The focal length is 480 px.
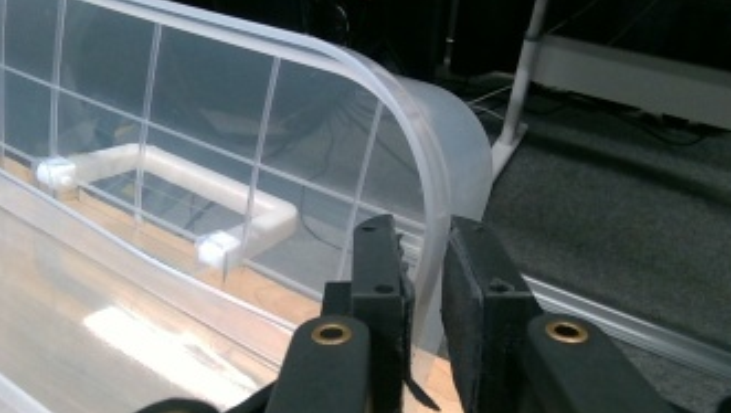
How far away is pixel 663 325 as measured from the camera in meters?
1.085

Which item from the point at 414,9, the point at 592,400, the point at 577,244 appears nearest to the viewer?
the point at 592,400

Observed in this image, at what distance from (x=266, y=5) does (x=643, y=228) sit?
1.248m

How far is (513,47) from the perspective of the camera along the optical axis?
1721 millimetres

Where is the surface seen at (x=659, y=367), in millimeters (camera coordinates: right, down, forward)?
(645, 354, 1018)

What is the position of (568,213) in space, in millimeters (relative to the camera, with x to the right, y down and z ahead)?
(583, 19, 1358)

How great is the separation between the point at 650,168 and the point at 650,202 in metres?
0.160

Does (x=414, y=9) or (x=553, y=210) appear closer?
(x=553, y=210)

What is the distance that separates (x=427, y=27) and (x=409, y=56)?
0.420 feet

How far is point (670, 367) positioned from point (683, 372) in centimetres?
2.8

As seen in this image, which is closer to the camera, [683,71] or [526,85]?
[683,71]

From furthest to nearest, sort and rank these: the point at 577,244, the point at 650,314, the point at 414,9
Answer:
1. the point at 414,9
2. the point at 577,244
3. the point at 650,314

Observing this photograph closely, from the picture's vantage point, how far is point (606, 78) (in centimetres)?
131.7

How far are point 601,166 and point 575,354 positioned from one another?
1617 mm

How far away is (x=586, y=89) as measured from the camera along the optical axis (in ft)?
4.462

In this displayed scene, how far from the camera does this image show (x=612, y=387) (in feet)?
0.194

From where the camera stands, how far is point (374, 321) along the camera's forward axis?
7.9 centimetres

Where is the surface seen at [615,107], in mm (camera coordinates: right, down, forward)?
(884, -351, 1677)

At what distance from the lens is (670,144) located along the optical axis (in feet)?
5.179

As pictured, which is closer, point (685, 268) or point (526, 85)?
point (685, 268)

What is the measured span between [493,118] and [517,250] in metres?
0.605

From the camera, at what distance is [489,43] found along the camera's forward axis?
1.755m

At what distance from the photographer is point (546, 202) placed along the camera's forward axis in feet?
4.576
